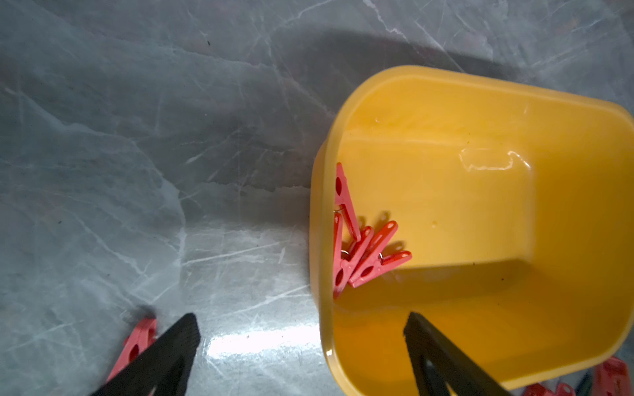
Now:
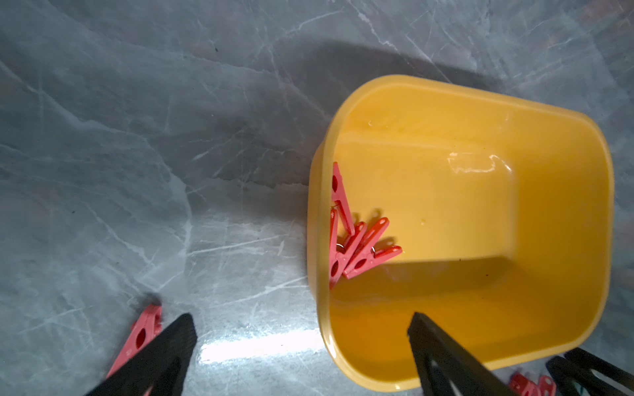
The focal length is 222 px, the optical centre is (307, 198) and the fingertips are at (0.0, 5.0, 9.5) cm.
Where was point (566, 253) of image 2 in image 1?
[593, 258]
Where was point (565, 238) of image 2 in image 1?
[591, 241]
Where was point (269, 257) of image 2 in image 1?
[269, 265]
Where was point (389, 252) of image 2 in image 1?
[398, 258]
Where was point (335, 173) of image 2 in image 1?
[339, 175]
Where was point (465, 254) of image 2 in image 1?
[479, 257]
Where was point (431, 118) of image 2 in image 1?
[445, 113]
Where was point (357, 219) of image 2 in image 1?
[363, 223]
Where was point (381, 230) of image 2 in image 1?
[389, 234]
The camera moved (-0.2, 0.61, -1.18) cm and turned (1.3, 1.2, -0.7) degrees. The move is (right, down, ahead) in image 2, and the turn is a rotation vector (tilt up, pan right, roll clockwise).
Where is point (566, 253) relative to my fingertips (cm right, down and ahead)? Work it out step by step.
In image 1: (593, 258)
Lens distortion: small
Without the rotation = (593, 258) rotated by (-1.3, -1.2, 0.7) degrees = (582, 265)
Shift in x = 582 − 566 = 16 px
Pixels from centre = 582 − 307 = 275 px
Depth = (focal length × move right − pixels from centre × move ahead) / shift = (222 × (-0.2) − 275 × (-1.18)) / 16 = (-44.4 − (-324.5)) / 16 = 280.1 / 16 = 17.5 cm
Right of the camera ≈ 20.6 cm
Down from the camera ≈ 4.0 cm
From the fingertips = (right, down, depth) − fingertips = (20.6, 4.0, 17.5) − (0.0, 5.0, 9.5) = (20.6, -1.0, 8.0) cm
If I closed now, would that point be between the fingertips? no
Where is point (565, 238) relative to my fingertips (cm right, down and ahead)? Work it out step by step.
In image 1: (591, 241)
Lens distortion: small
Without the rotation = (591, 241) rotated by (-1.3, -1.2, 0.7) degrees = (580, 248)
Shift in x = 580 − 565 = 15 px
Pixels from centre = 580 − 307 = 273 px
Depth = (focal length × move right − pixels from centre × move ahead) / shift = (222 × (-0.2) − 273 × (-1.18)) / 15 = (-44.4 − (-322.14)) / 15 = 277.74 / 15 = 18.5 cm
Right of the camera ≈ 21.6 cm
Down from the camera ≈ 3.1 cm
From the fingertips = (right, down, depth) − fingertips = (21.6, 3.1, 18.5) − (0.0, 5.0, 9.5) = (21.6, -1.9, 9.0) cm
If I closed now, would that point be between the fingertips? no
